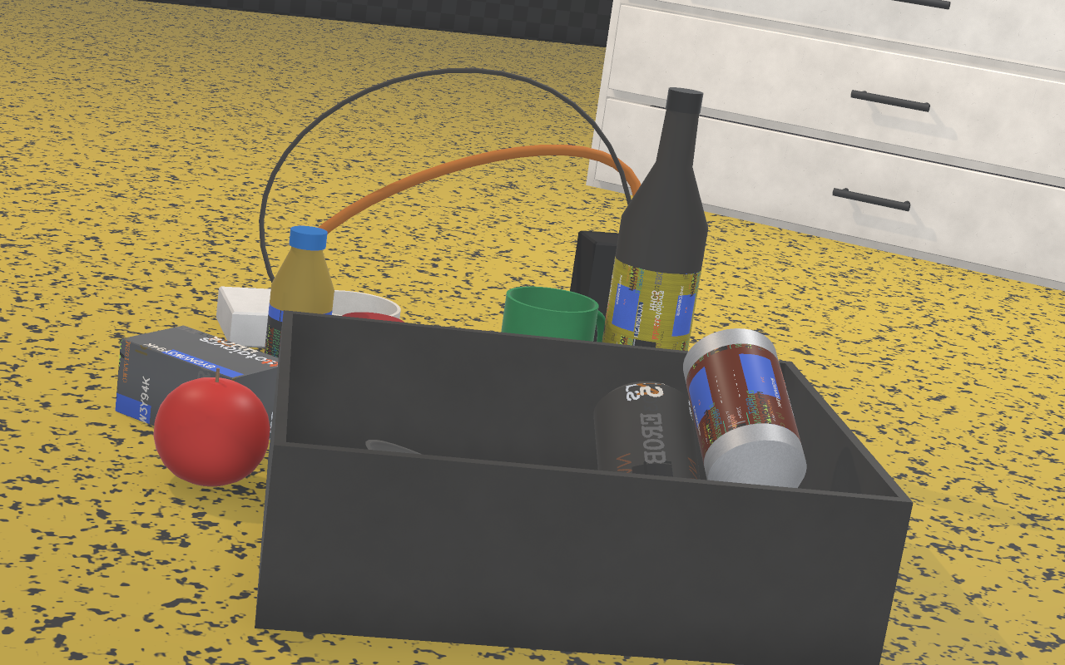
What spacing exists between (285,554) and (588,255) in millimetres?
742

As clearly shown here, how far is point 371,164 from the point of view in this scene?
260.3 centimetres

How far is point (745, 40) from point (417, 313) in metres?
0.90

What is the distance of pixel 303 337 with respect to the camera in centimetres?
133.8

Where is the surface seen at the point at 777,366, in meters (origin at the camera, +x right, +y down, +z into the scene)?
(0.169, 0.024, 1.216)

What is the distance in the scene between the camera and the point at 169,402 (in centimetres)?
127.3

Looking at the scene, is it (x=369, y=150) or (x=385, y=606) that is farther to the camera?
(x=369, y=150)

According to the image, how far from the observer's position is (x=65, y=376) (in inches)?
58.61

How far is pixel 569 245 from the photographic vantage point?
2.25 metres

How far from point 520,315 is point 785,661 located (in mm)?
477

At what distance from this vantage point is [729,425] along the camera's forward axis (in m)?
1.17

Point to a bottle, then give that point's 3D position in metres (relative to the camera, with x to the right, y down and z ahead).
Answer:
(661, 241), at (0.109, -0.077, 1.494)

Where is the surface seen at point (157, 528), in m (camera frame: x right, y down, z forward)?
(-0.257, 0.134, 1.210)

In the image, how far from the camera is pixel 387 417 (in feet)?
4.47

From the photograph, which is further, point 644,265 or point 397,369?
point 644,265

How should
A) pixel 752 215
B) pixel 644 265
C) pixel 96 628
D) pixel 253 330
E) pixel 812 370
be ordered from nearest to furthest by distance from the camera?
pixel 96 628 < pixel 644 265 < pixel 253 330 < pixel 812 370 < pixel 752 215

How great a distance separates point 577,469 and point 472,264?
3.327ft

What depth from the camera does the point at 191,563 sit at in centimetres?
116.3
